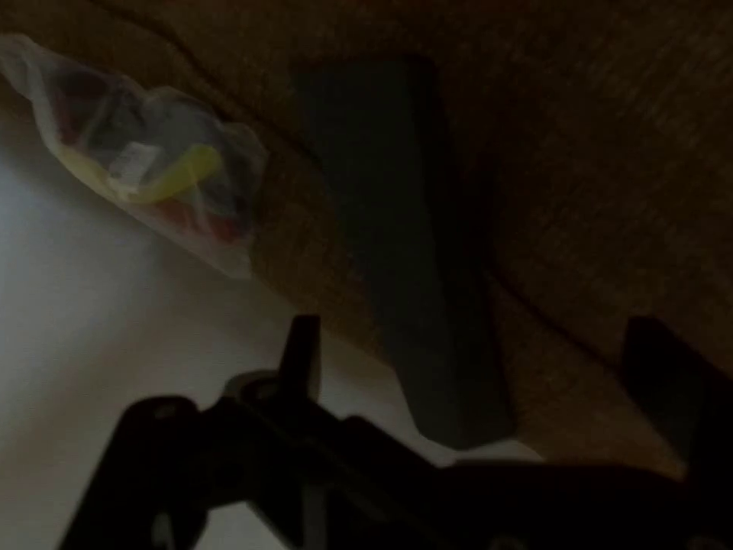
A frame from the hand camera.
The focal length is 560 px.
Please give distance of the wall located at x=22, y=343 from the remote located at x=397, y=230.

30 cm

I'd like the distance from the camera to the remote located at x=397, y=230.

18 cm

What's the depth of the wall located at x=22, y=343 in this frame?

36 cm

Measure the straight-line distance from the surface at x=366, y=299 to the surface at x=566, y=278.

8 cm

I'm trying to tell which is farther from the camera, the surface at x=546, y=97 or the surface at x=29, y=250.

the surface at x=29, y=250

The surface at x=66, y=105 further away than the surface at x=566, y=278? Return a boolean.

true

please estimate depth for the surface at x=366, y=299

22 cm

